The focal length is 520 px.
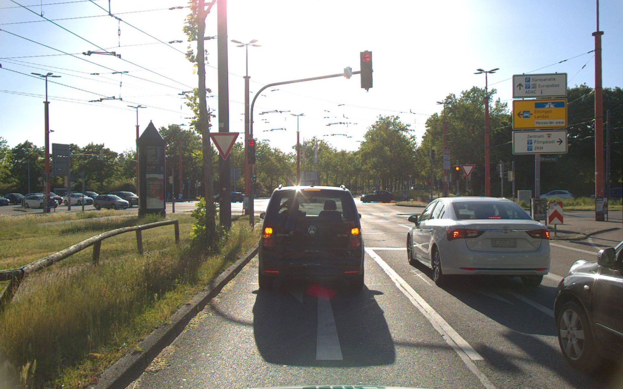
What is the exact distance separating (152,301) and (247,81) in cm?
3493

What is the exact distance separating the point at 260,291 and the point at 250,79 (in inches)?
1328

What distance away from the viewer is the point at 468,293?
822 centimetres

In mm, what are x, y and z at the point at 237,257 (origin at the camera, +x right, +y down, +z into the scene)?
(-1683, 1339, 11163)

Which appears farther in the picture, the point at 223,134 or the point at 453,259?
the point at 223,134

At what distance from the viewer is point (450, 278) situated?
8.85 metres

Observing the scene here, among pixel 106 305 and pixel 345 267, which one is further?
pixel 345 267

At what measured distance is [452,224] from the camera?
8.51 m

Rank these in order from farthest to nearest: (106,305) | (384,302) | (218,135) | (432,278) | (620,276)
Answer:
(218,135) → (432,278) → (384,302) → (106,305) → (620,276)

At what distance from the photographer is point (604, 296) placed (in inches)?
173

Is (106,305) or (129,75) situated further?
(129,75)

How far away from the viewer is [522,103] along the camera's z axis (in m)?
22.4

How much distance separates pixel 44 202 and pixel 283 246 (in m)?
49.2

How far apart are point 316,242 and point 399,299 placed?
147 centimetres

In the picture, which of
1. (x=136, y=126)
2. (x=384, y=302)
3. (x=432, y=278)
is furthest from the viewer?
(x=136, y=126)

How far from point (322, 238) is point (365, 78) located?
32.3ft

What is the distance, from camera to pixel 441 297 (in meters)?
7.85

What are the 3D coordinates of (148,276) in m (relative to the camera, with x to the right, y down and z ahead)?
(-2.34, 1.13, 7.28)

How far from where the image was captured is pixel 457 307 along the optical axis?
717 centimetres

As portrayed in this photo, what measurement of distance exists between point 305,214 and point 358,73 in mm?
8628

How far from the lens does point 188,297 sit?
694 cm

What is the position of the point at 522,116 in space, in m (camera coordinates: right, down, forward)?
(8.80, -3.05, 22.43)

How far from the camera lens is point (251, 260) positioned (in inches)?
463
